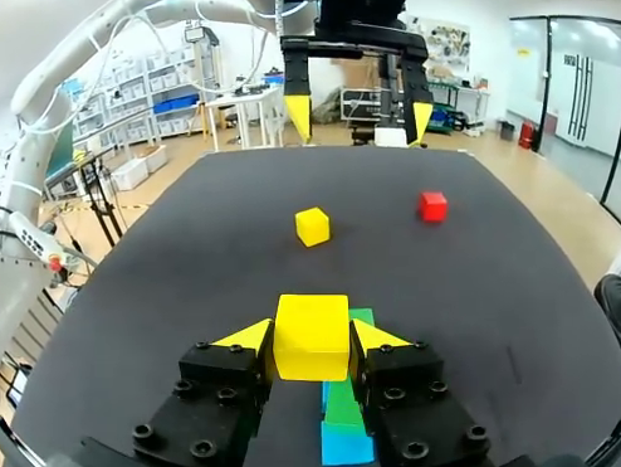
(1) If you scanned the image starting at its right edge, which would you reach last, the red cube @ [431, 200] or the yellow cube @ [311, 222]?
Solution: the yellow cube
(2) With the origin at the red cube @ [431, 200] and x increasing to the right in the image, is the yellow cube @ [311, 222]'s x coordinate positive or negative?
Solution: negative
